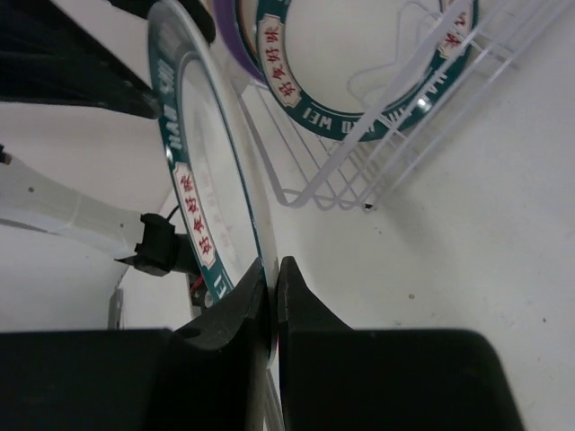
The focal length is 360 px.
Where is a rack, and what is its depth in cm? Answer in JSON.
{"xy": [348, 174], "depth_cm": 40.2}
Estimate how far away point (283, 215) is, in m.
0.49
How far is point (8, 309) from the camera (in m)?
1.00
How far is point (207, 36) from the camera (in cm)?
17.2
